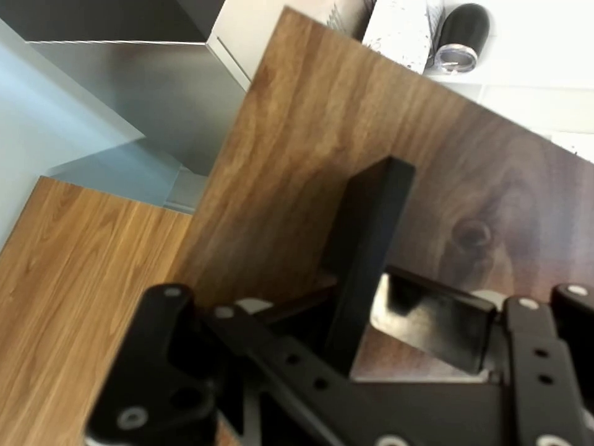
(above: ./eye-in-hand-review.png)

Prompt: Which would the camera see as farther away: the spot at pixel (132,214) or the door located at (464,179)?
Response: the spot at pixel (132,214)

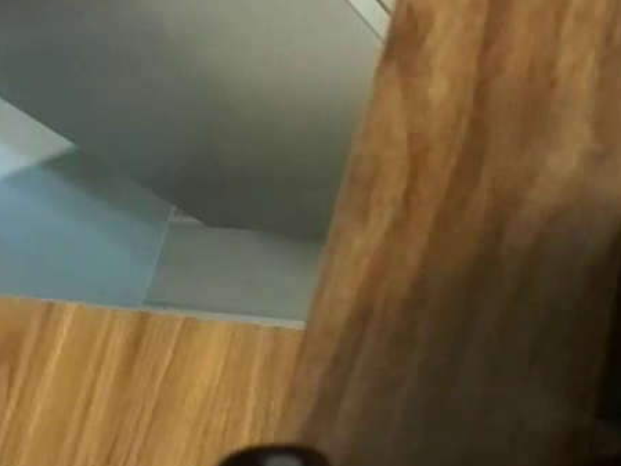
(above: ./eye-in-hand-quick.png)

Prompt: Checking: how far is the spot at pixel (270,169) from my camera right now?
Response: approximately 34.3 inches

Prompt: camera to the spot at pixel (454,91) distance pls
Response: approximately 6.7 inches

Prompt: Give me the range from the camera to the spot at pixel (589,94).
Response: approximately 6.6 inches

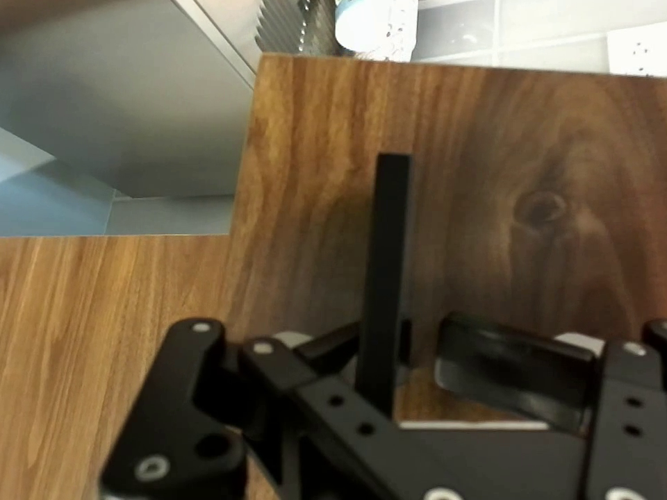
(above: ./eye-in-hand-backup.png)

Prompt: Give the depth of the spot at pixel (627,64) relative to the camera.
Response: approximately 26.2 inches

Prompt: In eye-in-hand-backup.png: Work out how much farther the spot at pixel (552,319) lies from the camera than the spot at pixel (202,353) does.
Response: approximately 1.9 inches

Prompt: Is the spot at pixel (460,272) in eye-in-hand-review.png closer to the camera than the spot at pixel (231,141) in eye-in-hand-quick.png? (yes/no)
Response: yes

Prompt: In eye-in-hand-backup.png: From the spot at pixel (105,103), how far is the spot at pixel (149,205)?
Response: approximately 14.1 inches

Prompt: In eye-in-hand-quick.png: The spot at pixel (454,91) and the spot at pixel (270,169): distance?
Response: approximately 27.7 inches

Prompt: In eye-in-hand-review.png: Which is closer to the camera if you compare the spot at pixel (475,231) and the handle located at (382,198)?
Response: the handle located at (382,198)

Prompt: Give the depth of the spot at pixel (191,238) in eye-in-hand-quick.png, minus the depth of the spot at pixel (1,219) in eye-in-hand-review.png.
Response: 12.5 inches

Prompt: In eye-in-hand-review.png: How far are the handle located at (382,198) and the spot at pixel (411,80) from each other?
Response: approximately 2.4 inches

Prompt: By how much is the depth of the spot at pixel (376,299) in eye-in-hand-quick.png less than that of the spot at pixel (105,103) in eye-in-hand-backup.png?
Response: 16.4 inches

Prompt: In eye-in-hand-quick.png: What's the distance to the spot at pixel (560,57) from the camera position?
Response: approximately 6.7 inches

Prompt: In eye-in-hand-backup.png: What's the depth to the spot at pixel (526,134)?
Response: approximately 6.9 inches

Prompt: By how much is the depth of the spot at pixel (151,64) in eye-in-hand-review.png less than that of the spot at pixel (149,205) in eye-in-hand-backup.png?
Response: 12.0 inches

